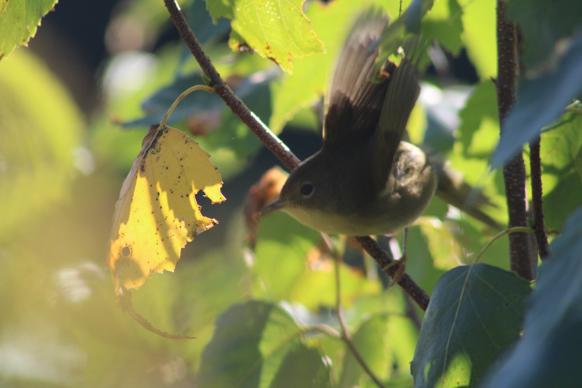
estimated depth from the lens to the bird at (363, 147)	0.318 m.
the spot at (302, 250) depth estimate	0.333 m.
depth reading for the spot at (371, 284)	0.357 m.
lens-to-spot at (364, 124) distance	0.318 m.
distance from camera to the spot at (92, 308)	0.347 m.
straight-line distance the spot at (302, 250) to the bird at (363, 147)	0.047 m.
